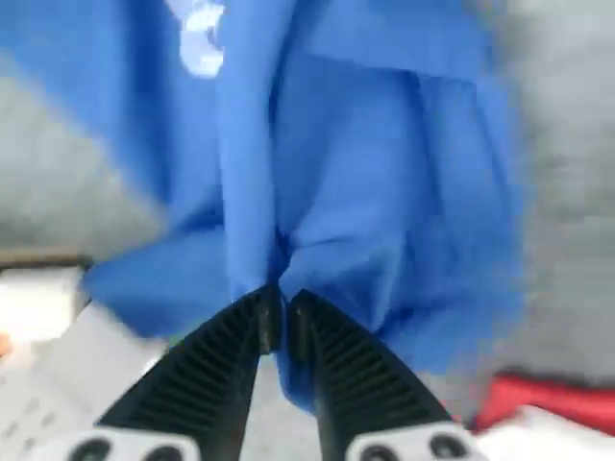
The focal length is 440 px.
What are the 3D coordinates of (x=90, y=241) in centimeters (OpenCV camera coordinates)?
(-11.1, 0.8, 23.1)

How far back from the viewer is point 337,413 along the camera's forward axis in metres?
0.084

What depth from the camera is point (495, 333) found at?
22.2cm

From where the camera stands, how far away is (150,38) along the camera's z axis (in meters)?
0.162

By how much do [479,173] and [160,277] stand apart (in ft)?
0.481

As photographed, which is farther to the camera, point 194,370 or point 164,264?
point 164,264

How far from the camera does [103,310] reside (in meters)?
0.235

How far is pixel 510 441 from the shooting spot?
0.214 metres

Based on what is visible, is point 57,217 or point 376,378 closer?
point 376,378

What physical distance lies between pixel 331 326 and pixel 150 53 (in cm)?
12.2

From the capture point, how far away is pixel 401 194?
0.167 m

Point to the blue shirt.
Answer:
(385,221)

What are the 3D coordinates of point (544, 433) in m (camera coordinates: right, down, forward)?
(0.115, 0.098, 0.207)

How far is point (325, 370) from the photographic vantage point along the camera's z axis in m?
0.096

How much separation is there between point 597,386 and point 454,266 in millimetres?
123

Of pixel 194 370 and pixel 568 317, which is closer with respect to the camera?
pixel 194 370

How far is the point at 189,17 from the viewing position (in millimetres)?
162
